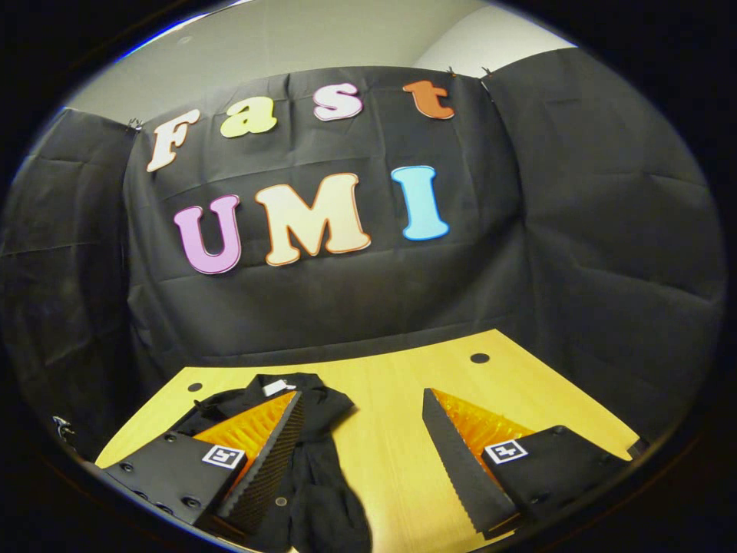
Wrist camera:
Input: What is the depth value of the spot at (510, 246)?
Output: roughly 0.876 m
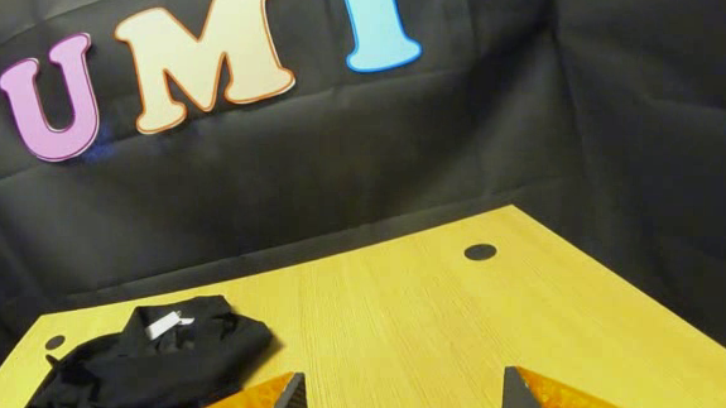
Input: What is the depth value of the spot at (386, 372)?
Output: roughly 0.422 m
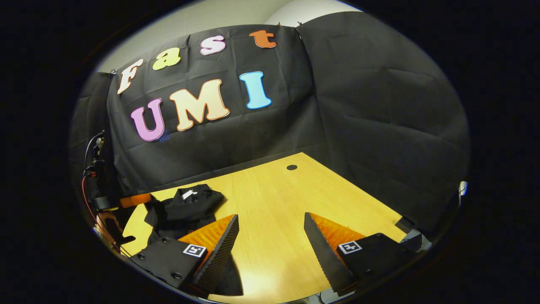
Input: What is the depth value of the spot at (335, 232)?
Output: roughly 0.094 m
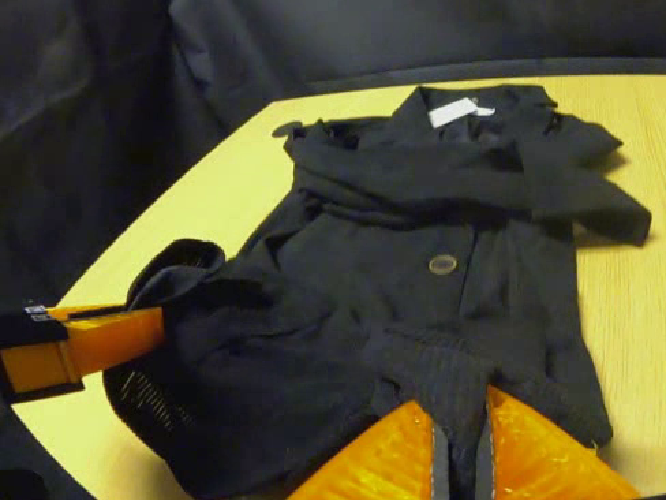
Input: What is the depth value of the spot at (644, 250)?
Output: roughly 0.271 m
